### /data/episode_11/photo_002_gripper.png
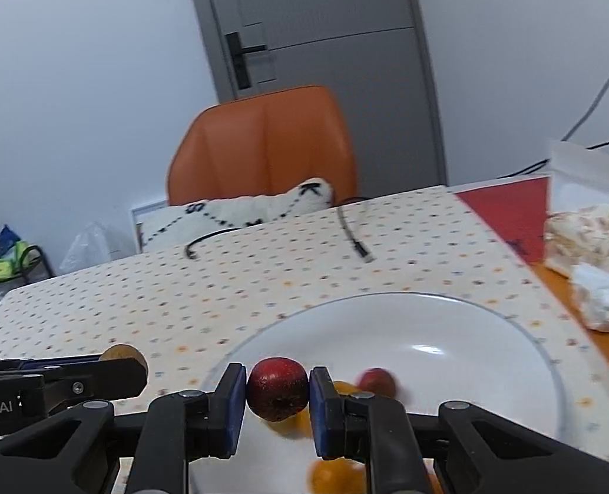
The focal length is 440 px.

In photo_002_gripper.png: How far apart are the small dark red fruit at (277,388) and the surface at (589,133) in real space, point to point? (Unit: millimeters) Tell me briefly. Around 1004 mm.
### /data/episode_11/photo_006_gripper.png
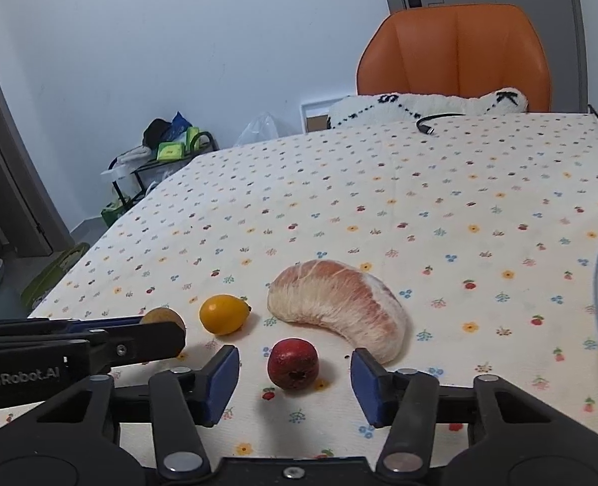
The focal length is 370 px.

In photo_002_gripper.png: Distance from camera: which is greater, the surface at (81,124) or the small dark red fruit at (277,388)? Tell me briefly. I think the surface at (81,124).
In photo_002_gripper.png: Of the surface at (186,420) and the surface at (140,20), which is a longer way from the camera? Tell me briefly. The surface at (140,20) sits farther back.
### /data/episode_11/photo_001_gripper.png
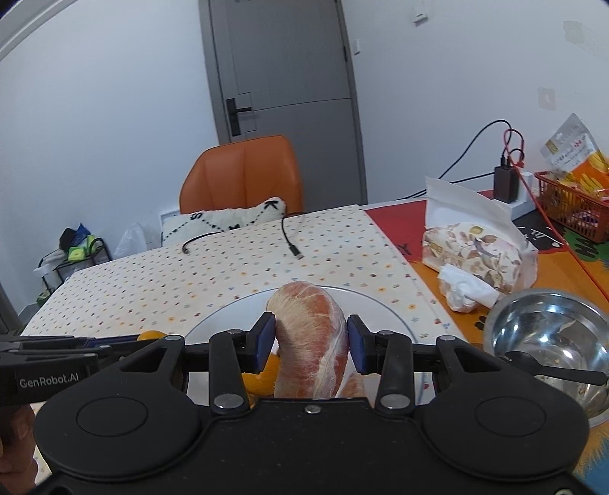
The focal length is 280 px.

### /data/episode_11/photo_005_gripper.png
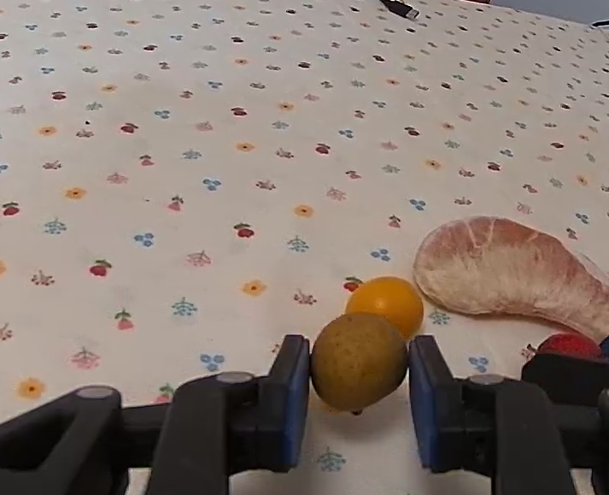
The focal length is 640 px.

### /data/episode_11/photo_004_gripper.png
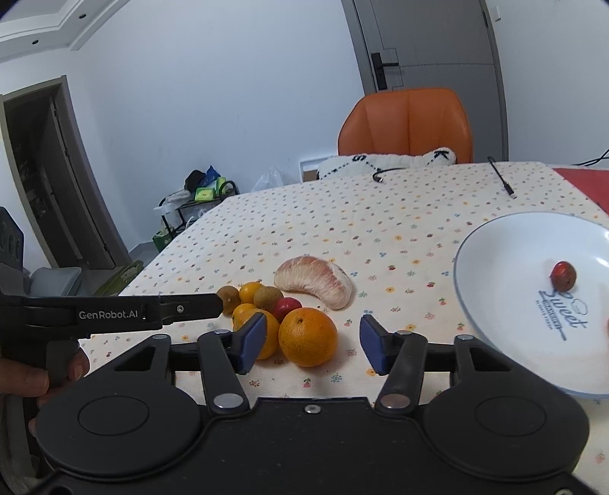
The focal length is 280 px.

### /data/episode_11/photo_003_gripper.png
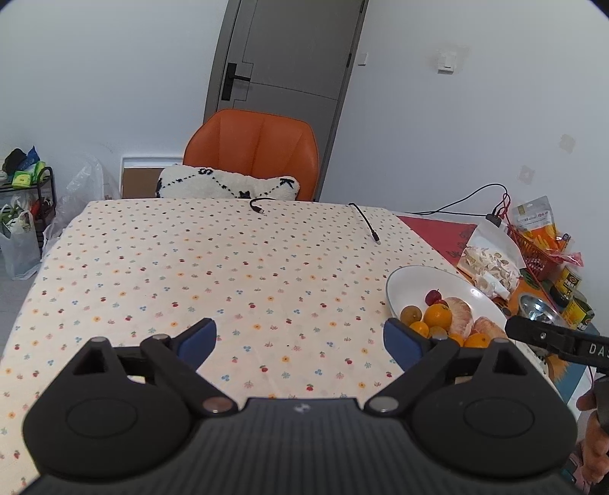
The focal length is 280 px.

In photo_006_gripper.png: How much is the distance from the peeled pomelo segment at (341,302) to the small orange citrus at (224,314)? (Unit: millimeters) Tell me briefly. That's roughly 66 mm.
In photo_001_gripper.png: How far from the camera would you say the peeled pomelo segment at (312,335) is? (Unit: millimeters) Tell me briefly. Its depth is about 117 mm.
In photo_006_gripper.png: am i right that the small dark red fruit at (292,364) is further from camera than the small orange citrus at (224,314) nope
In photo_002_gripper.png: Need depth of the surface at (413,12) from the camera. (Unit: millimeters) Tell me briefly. It's roughly 1580 mm from the lens.
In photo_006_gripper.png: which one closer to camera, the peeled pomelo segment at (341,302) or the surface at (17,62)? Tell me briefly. The peeled pomelo segment at (341,302) is nearer.
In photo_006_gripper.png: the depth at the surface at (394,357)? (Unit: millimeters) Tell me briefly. 167 mm.
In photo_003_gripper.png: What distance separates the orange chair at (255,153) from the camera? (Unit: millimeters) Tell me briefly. Looks like 954 mm.
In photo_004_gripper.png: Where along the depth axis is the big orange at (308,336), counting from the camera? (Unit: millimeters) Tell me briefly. 176 mm or so.
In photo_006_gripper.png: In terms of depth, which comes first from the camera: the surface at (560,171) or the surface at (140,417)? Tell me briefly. Pretty sure it's the surface at (140,417).
